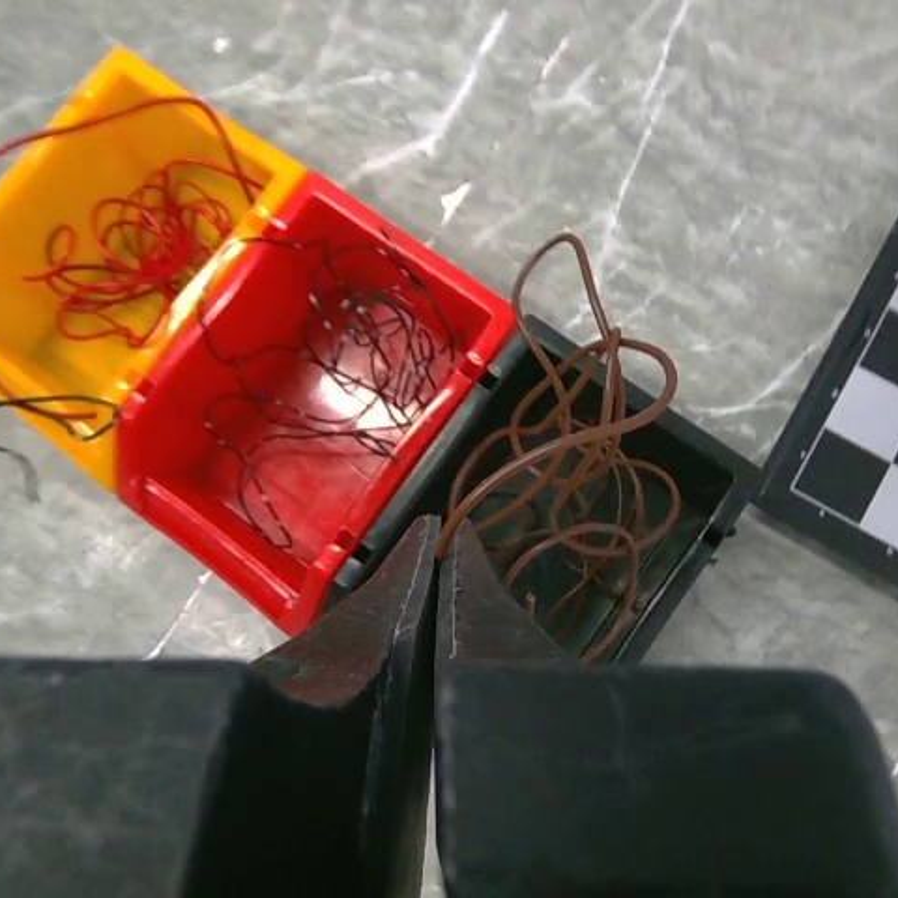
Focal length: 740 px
The yellow bin at column 55, row 182 is where the red plastic bin at column 330, row 487 has to end up. Which way does it move, left or right?
=> left
is the red plastic bin at column 330, row 487 down or up from the yellow bin at column 55, row 182 in the photo? one word answer
=> down
Is the red plastic bin at column 330, row 487 less wide than 5.3 cm?
=> no
